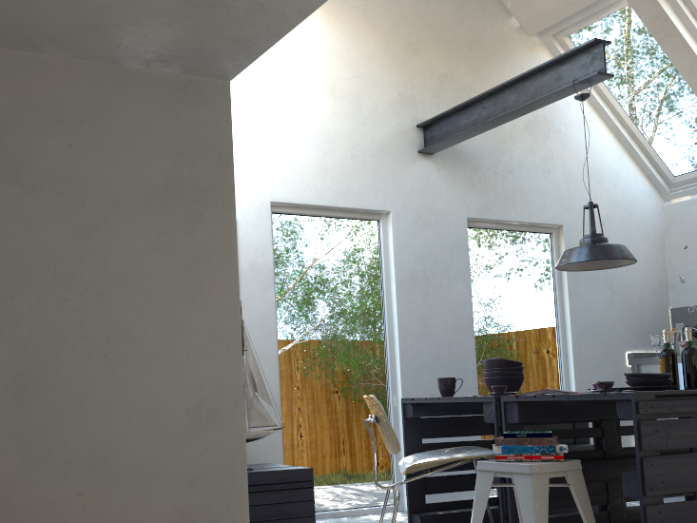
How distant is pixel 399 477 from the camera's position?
590 cm

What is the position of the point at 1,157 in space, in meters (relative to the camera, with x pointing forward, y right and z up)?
(2.90, -1.25, 0.39)

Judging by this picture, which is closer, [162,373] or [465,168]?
[162,373]

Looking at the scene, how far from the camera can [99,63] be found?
3.18 m

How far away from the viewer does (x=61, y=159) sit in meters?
3.03

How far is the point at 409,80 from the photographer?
6.45 meters

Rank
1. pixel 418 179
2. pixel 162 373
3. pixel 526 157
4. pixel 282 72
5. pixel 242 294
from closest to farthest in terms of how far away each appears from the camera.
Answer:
1. pixel 162 373
2. pixel 242 294
3. pixel 282 72
4. pixel 418 179
5. pixel 526 157

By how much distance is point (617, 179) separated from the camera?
7536 mm

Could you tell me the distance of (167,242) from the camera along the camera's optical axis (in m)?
3.22

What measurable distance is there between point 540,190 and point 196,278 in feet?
14.2

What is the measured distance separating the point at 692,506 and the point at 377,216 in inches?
118

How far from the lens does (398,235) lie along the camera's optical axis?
6167 millimetres

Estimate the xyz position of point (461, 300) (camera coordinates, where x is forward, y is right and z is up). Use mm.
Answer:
(6394, 816, -293)

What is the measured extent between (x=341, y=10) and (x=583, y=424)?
329 centimetres

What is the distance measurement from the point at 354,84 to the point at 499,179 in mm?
1424

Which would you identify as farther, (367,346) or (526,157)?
(526,157)

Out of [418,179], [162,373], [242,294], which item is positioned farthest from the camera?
[418,179]

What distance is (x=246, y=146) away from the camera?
18.3ft

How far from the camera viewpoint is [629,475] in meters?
3.74

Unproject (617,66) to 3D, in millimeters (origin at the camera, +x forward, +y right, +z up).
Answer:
(7243, 2094, 1521)

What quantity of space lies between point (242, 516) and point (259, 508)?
1.35 meters

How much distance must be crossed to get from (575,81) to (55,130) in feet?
10.8

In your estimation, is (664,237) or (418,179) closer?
(418,179)
